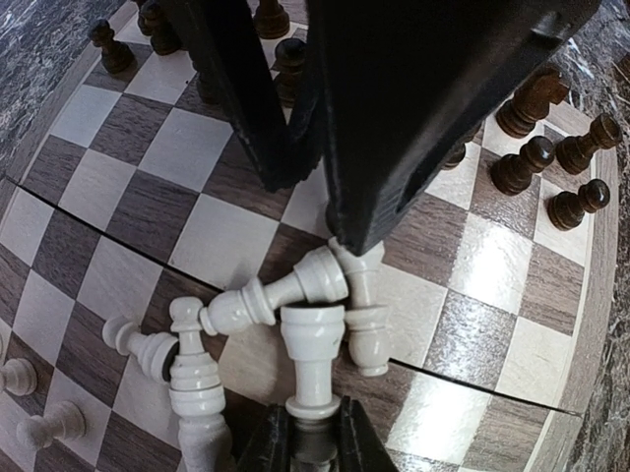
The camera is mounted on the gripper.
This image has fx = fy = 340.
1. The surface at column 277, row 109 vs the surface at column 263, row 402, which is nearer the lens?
The surface at column 277, row 109 sits closer.
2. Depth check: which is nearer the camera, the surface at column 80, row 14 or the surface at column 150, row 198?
The nearer one is the surface at column 150, row 198.
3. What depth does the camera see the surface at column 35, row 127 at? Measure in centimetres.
12.5cm from the camera.
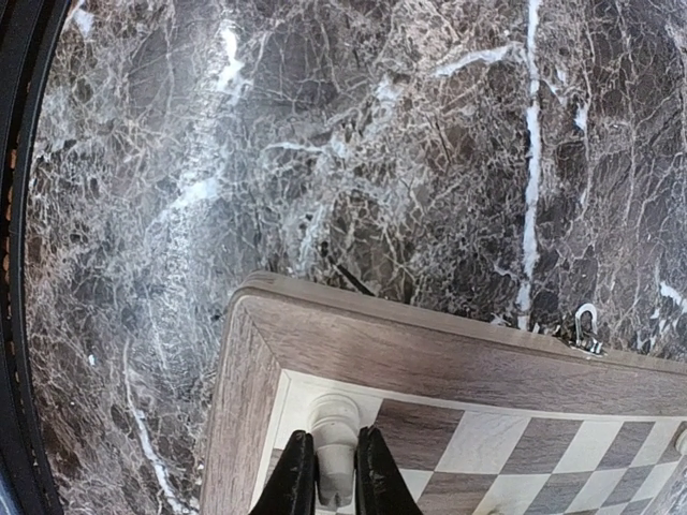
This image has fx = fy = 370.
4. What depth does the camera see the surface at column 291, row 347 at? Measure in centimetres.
10.8cm from the camera.
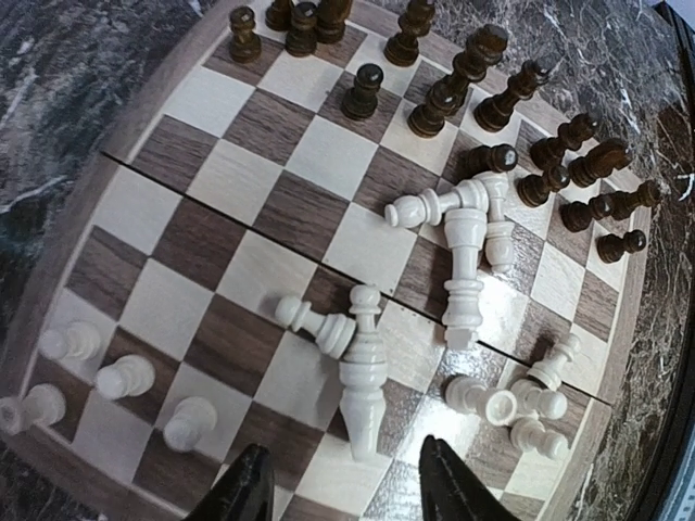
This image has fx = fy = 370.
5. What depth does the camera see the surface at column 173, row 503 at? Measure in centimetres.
12.0cm from the camera.
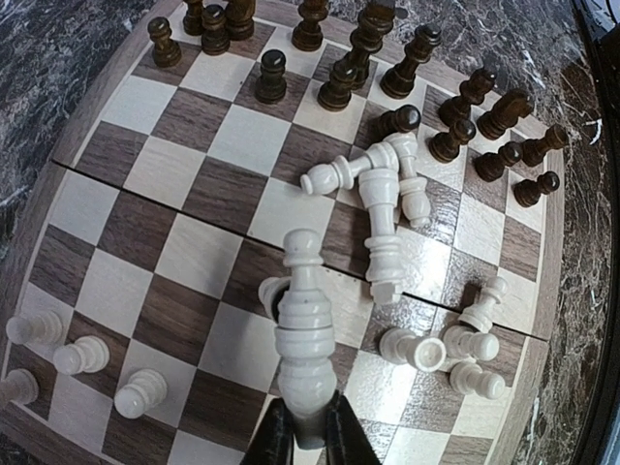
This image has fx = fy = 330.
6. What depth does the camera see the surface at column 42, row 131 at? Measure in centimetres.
15.8cm from the camera.
